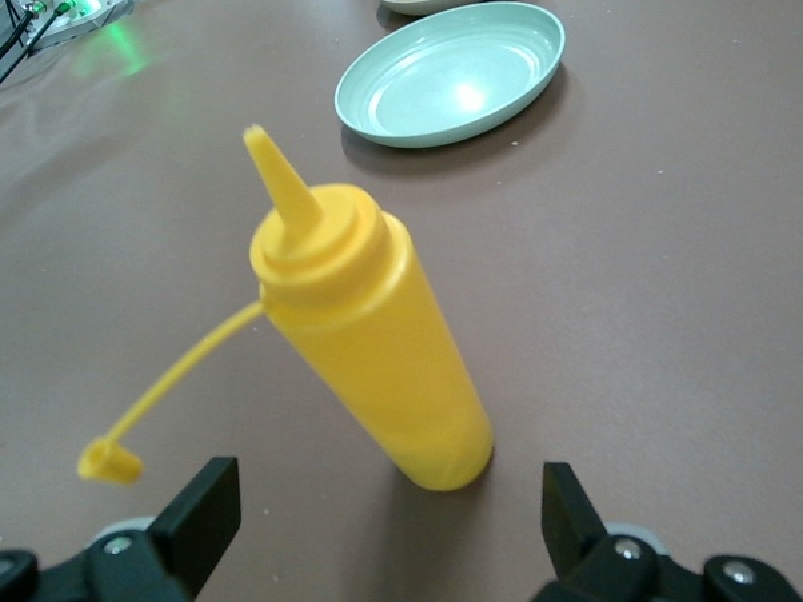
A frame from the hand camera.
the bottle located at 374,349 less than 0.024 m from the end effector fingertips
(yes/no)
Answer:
no
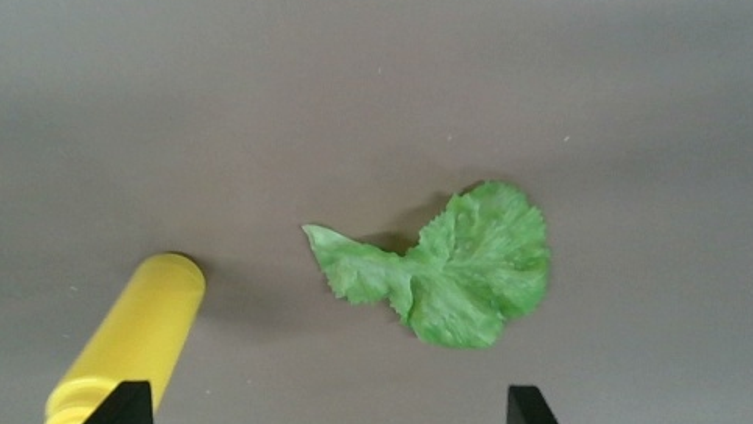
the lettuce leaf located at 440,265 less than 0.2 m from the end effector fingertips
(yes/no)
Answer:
no
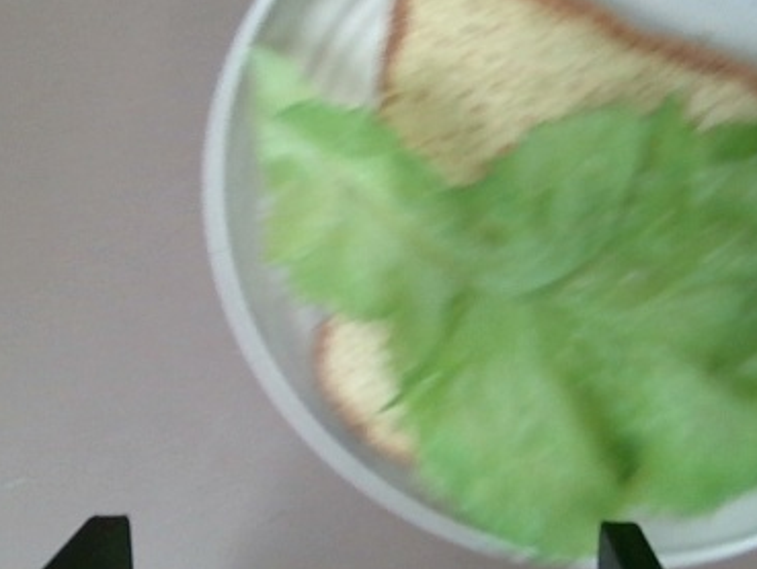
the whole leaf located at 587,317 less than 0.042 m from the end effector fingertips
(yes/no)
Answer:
no
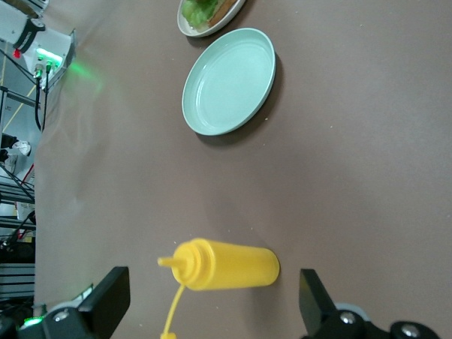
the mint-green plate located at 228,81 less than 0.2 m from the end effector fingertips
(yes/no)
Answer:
no
